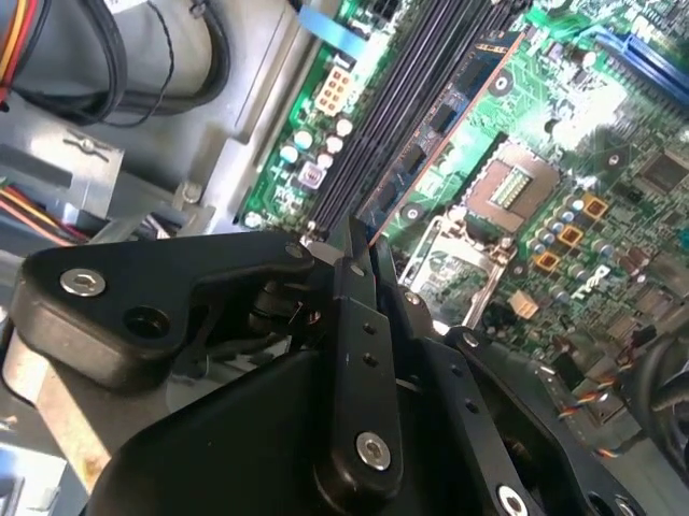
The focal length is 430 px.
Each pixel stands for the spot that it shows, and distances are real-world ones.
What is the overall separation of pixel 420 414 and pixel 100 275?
0.06 metres

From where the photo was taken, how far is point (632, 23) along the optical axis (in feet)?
0.61

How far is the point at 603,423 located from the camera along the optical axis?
9.56 inches

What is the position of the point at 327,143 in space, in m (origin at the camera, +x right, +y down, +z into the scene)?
(-0.007, -0.052, 0.195)

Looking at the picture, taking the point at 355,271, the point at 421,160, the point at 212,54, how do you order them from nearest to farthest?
the point at 355,271 < the point at 421,160 < the point at 212,54

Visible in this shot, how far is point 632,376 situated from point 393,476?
0.703 feet

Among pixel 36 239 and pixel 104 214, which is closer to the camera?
pixel 104 214

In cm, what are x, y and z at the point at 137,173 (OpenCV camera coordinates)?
(-10.9, -4.4, 22.4)

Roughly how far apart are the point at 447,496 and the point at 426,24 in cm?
17.7

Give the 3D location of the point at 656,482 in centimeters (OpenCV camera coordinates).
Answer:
(15.6, 11.3, 21.1)

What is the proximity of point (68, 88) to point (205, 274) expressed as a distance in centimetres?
17.6

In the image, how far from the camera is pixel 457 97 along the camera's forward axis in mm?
144

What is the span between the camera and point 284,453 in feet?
0.21

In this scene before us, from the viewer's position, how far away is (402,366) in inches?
3.95

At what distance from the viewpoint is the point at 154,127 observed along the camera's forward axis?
0.21m

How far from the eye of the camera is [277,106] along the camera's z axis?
0.21 metres

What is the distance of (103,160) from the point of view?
165 mm

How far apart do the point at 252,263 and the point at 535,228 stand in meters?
0.19

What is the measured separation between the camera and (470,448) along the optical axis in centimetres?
7.0

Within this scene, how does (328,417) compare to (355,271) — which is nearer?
(328,417)

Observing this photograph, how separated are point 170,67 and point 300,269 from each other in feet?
0.43

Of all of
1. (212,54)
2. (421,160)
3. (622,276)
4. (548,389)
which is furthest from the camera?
(548,389)

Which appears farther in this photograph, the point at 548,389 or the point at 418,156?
the point at 548,389
